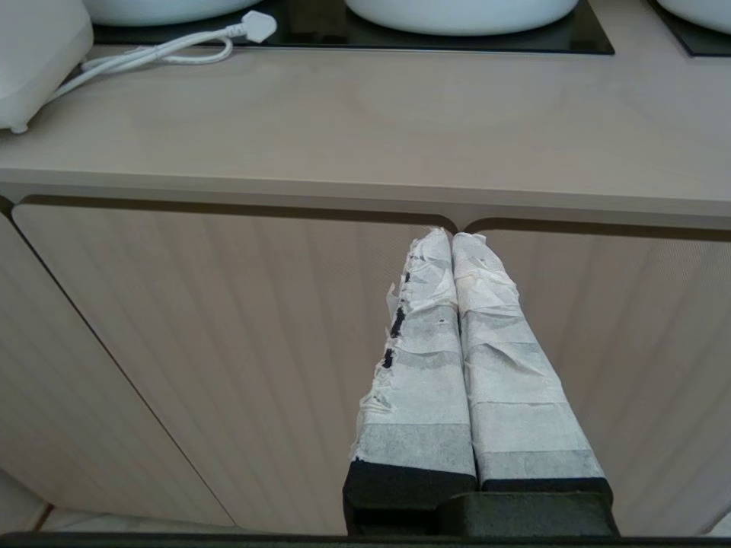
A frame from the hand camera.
In terms of depth, which comes first from the camera: pixel x=730, y=380 or pixel x=675, y=204? Reply in plain English.
Answer:
Looking at pixel x=730, y=380 and pixel x=675, y=204, what sits nearer the lens is pixel x=675, y=204.
in the picture how much farther away pixel x=89, y=488 is than pixel x=175, y=157
(Unit: millimetres) Reply in plain English.
Answer:
Taking pixel x=175, y=157 as the reference, pixel x=89, y=488 is farther away by 621mm.
What distance is there between pixel x=601, y=337 and pixel x=730, y=380 (millimetres)? Reply in plain English.
Answer:
As the crow flies, pixel x=601, y=337 to pixel x=730, y=380 is 155mm.
how far apart pixel x=675, y=204 and pixel x=186, y=137
(Unit: millimetres) Reply in plain English.
Answer:
The vector from pixel x=675, y=204 to pixel x=186, y=137 has a length of 419mm.
